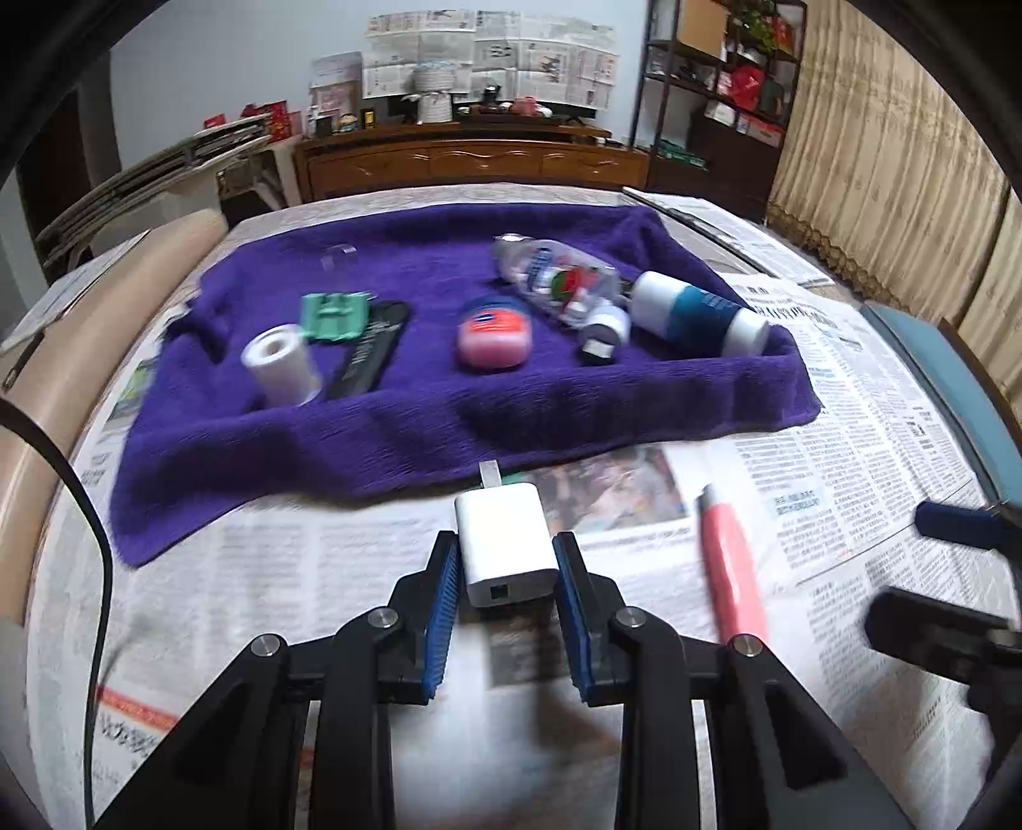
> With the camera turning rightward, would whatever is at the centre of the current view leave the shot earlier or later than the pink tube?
earlier
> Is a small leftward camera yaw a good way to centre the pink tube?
no
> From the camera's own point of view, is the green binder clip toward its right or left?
left
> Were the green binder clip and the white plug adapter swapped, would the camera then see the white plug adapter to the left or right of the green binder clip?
left
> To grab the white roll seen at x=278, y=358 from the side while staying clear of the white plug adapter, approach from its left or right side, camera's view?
left
